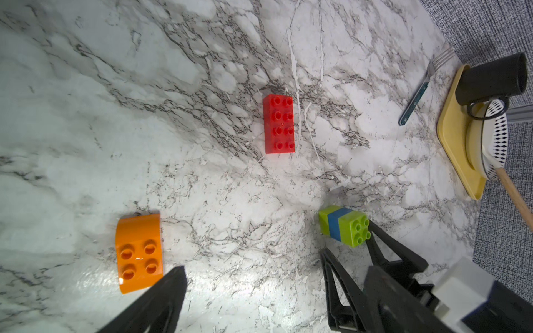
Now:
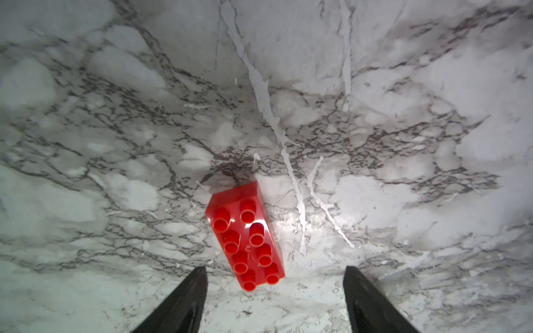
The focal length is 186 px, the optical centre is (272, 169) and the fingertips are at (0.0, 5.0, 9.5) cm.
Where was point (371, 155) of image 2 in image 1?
[328, 111]
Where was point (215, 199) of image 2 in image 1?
[270, 96]
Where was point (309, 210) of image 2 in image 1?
[303, 128]
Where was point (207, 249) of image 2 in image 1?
[248, 132]
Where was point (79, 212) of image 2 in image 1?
[186, 74]
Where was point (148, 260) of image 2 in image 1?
[210, 126]
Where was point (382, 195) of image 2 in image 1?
[332, 133]
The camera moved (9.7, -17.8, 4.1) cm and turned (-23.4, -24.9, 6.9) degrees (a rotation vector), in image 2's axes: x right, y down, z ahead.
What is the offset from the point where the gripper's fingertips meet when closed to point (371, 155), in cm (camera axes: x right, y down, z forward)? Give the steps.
Same point in image 1: (328, 111)
Lens distortion: small
Without the rotation = (328, 111) rotated by (23.4, 24.9, -6.9) degrees = (461, -54)
Disparity in y = -54 - 155 = -209 px
Pixels from centre = -54 - 169 = -223 px
Depth = (focal length * move down - pixels from centre * move ahead) / disparity = (186 * (-17.8) - (-223) * 4.1) / (-209) = (-3310.8 - (-914.3)) / (-209) = -2396.5 / (-209) = 11.5 cm
Right of the camera = (x - centre x) * depth / focal length = (371 - 272) * 11.5 / 186 = 6.1 cm
Down from the camera = (y - centre y) * depth / focal length = (155 - 169) * 11.5 / 186 = -0.9 cm
Offset = (right, down, depth) - fingertips = (6.1, -0.9, 11.5) - (0.0, 5.0, 9.5) = (6.1, -5.9, 2.0) cm
Would the fingertips close on that exact spot? no
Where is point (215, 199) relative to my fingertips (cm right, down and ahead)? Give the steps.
Same point in image 1: (270, 96)
Lens distortion: small
Without the rotation = (270, 96) rotated by (23.4, 24.9, -6.9) degrees = (352, -37)
Disparity in y = -37 - 199 = -236 px
Pixels from centre = -37 - 169 = -206 px
Depth = (focal length * move down - pixels from centre * move ahead) / disparity = (186 * (-17.8) - (-206) * 4.1) / (-236) = (-3310.8 - (-844.6)) / (-236) = -2466.2 / (-236) = 10.4 cm
Right of the camera = (x - centre x) * depth / focal length = (215 - 272) * 10.4 / 186 = -3.2 cm
Down from the camera = (y - centre y) * depth / focal length = (199 - 169) * 10.4 / 186 = 1.7 cm
Offset = (right, down, depth) - fingertips = (-3.2, 1.7, 10.4) - (0.0, 5.0, 9.5) = (-3.2, -3.3, 0.9) cm
Would the fingertips close on that exact spot? no
